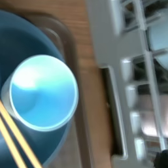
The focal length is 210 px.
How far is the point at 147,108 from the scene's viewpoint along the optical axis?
0.309 meters

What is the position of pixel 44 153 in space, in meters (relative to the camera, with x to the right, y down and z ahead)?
(-0.049, 0.086, 0.257)

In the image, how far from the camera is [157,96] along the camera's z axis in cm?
29.3

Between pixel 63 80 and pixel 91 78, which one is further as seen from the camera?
pixel 91 78

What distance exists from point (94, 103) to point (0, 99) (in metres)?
0.163

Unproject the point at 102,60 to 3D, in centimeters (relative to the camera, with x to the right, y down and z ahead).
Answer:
(2.9, -3.9, 35.9)

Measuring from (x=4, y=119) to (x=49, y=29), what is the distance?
0.156 m

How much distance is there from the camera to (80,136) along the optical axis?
33.1 cm

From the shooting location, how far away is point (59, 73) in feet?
0.791

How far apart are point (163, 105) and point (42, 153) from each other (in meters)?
0.180

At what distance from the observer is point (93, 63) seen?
1.210 ft

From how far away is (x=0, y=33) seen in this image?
0.259m

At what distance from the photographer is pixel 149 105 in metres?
0.307

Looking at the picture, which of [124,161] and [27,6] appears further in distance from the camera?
[124,161]

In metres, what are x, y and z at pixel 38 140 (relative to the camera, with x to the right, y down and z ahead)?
(-0.059, 0.075, 0.272)

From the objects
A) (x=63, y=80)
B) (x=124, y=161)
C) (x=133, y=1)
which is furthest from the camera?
(x=124, y=161)

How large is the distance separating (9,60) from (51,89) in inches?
2.86

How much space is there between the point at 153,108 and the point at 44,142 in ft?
0.495

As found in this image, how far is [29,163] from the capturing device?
240 mm

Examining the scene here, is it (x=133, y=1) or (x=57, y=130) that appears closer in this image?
(x=57, y=130)

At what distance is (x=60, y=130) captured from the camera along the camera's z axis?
0.886 feet

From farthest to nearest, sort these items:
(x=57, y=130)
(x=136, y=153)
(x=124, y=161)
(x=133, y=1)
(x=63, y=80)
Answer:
1. (x=124, y=161)
2. (x=136, y=153)
3. (x=133, y=1)
4. (x=57, y=130)
5. (x=63, y=80)

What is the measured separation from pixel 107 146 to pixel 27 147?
17.0 cm
